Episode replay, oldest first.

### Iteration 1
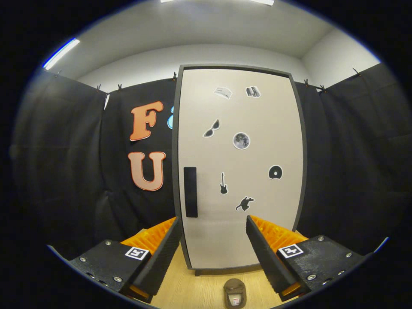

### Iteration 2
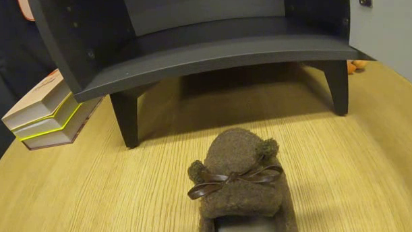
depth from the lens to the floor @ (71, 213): 23.0 cm
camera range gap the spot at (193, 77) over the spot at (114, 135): 11.7 cm
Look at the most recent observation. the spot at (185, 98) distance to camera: 40.5 cm
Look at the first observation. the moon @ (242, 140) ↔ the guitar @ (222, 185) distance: 13.7 cm
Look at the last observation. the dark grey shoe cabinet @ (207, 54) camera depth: 23.2 cm
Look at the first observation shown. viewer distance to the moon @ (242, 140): 34.6 cm
